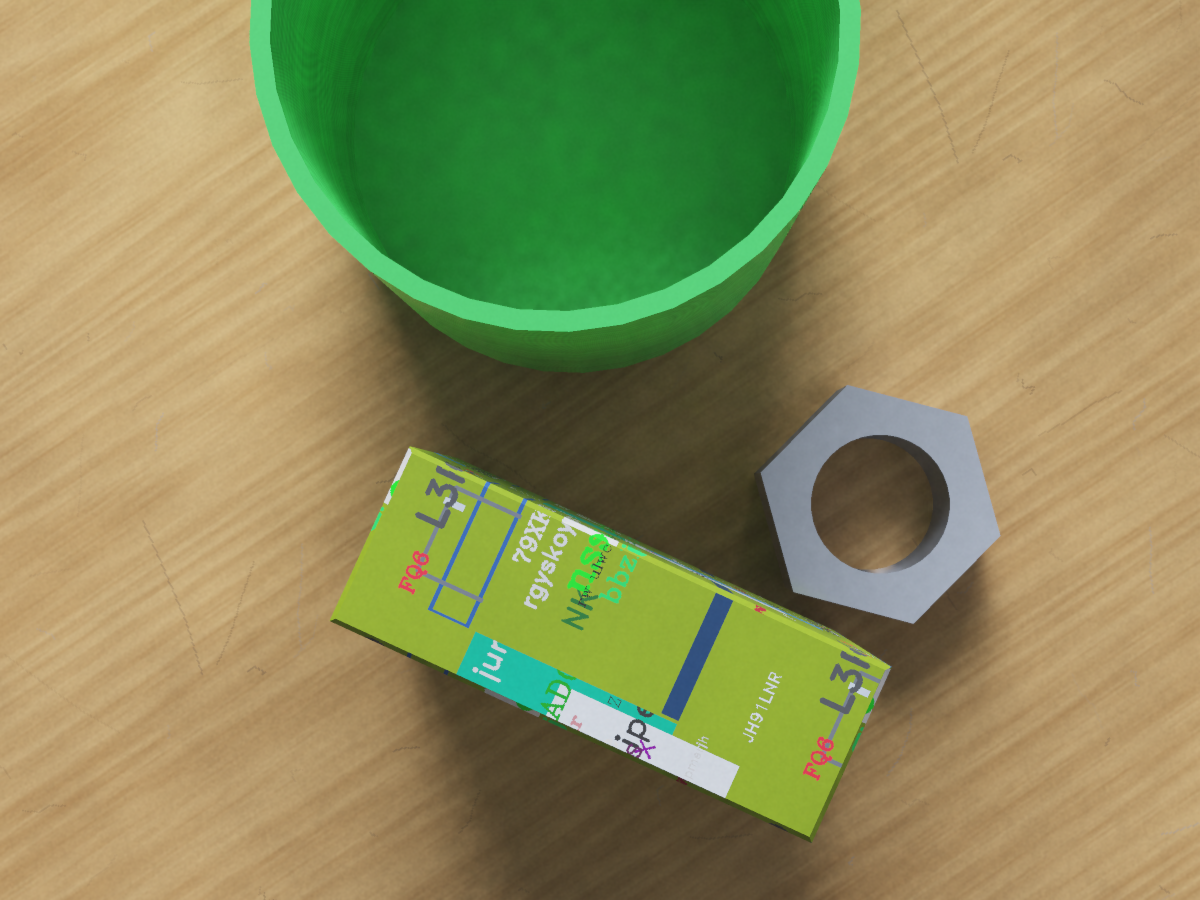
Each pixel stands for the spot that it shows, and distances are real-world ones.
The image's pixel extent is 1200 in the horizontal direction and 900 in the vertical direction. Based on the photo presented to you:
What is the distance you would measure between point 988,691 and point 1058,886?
0.039 m

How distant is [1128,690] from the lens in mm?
381

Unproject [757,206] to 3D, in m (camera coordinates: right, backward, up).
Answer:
(0.030, -0.380, 0.046)

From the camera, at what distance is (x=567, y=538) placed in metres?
0.298

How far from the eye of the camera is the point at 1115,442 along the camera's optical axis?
382mm

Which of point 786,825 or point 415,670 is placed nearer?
point 786,825

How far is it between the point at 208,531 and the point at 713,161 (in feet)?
0.390

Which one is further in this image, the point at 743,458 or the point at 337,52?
the point at 743,458

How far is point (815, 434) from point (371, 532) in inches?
3.85

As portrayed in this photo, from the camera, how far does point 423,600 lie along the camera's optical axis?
0.298 metres

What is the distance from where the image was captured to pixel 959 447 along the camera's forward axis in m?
0.362

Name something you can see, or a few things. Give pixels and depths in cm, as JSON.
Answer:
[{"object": "nut", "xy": [945, 473], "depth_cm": 36.2}]

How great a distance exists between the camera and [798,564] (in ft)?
1.188

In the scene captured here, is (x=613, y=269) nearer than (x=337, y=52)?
No

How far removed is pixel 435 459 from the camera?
299 mm

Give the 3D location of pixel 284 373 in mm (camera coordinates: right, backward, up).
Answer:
(-60, -385, 15)

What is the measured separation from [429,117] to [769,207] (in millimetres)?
66

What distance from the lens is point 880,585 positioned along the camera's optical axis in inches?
14.24
